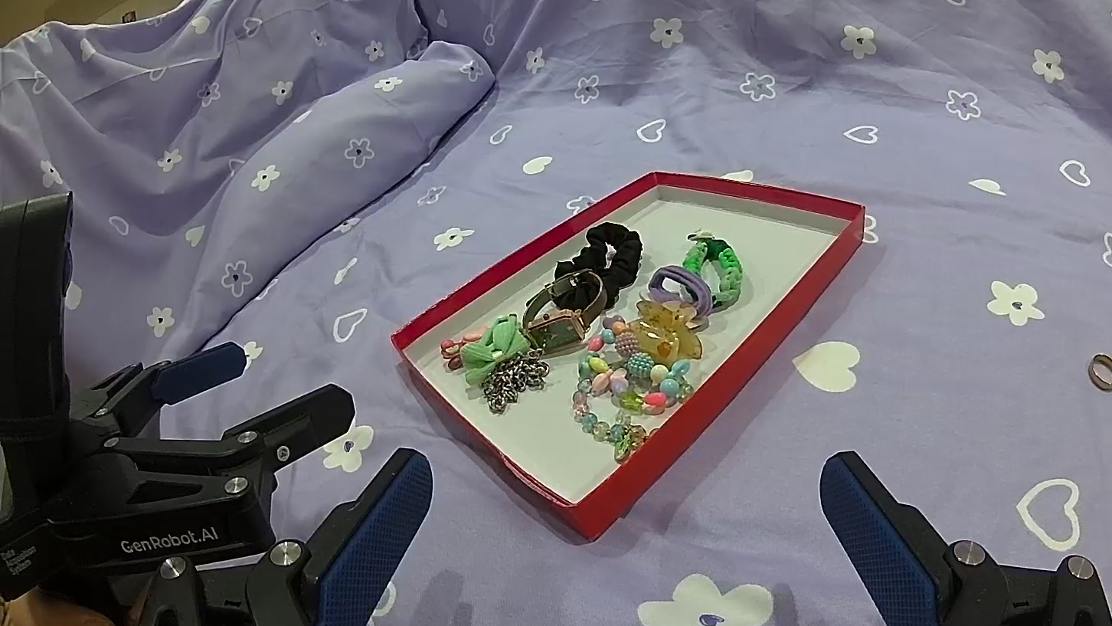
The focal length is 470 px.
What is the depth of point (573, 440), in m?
0.231
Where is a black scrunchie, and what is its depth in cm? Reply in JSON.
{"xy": [619, 273], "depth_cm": 33.2}
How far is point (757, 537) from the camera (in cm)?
16.3
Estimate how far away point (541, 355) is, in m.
0.290
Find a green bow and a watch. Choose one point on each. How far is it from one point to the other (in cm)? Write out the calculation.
Green bow: at (504, 339), depth ≈ 27.5 cm
Watch: at (551, 332), depth ≈ 28.6 cm
Gap in the image plane ≈ 2.7 cm
Depth gap = 28.6 − 27.5 = 1.1 cm
Total distance = √(gap in the image plane² + depth gap²) = √(2.7² + 1.1²) = 2.9 cm
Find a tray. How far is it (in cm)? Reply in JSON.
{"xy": [793, 238], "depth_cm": 34.0}
